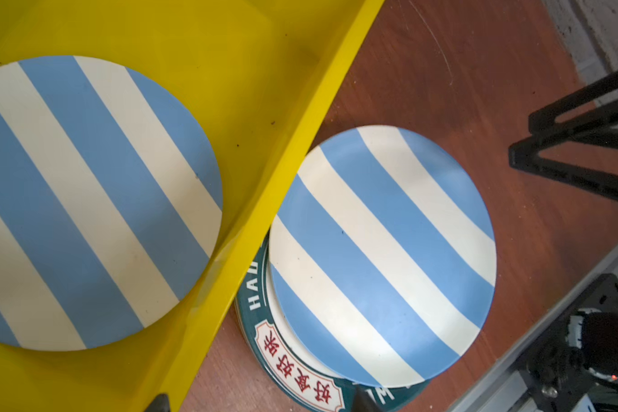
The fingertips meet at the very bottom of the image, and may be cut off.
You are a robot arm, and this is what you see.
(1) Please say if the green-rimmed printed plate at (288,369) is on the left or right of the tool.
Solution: right
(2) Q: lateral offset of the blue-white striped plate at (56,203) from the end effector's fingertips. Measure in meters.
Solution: left 0.143 m
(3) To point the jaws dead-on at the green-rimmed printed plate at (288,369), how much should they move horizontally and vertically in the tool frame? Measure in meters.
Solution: right 0.021 m, down 0.108 m
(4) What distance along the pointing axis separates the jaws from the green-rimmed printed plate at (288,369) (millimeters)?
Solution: 105 mm
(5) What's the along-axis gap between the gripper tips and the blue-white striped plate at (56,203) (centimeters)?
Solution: 14.0 cm
